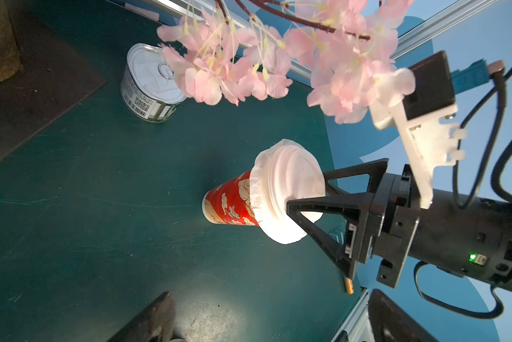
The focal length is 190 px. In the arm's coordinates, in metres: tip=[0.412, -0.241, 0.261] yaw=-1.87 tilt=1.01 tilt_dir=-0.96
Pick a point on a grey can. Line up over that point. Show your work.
Grey can: at (152, 94)
Where the gripper would land: (146, 258)
Offset right in the image ≈ -0.036 m, ignoring height (the point only appears right of the landing spot because of the viewpoint)
Offset up in the image ≈ 0.189 m
Image right, in the arm's axes = (cos(yaw), sin(yaw)) = (cos(-1.87), sin(-1.87)) = (-0.295, -0.956)
Image up, in the arm's axes = (-sin(yaw), cos(yaw)) = (0.956, -0.295)
Move = offset right × image right + offset up × image up = -0.036 × (-0.295, -0.956) + 0.189 × (0.956, -0.295) = (0.191, -0.021) m
Target = tip + move = (0.412, -0.241) + (0.191, -0.021) = (0.603, -0.262) m
Length of the move = √(0.191² + (-0.021)²) = 0.192 m
Lined up to begin with (within 0.02 m)? 0.192 ≥ 0.02, so no
